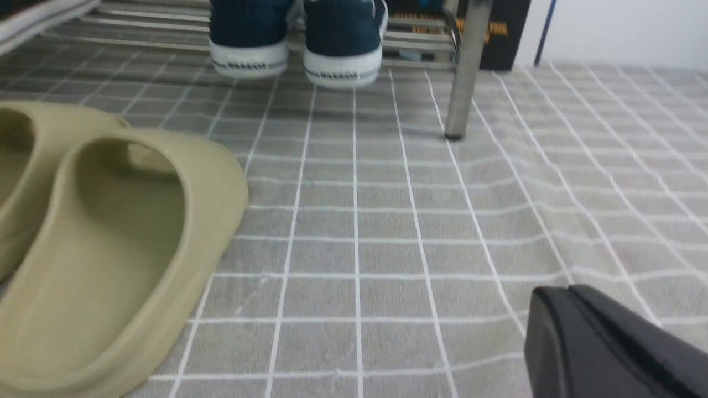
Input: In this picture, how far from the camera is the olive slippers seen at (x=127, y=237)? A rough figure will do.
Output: 34 cm
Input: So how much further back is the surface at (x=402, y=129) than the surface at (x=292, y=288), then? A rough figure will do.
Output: 21 cm
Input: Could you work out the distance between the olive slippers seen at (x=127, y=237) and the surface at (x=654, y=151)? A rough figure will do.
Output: 50 cm
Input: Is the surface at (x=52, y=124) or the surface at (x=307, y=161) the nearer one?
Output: the surface at (x=52, y=124)
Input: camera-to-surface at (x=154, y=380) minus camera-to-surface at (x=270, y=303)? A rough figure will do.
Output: -5 cm
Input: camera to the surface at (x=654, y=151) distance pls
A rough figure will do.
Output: 52 cm
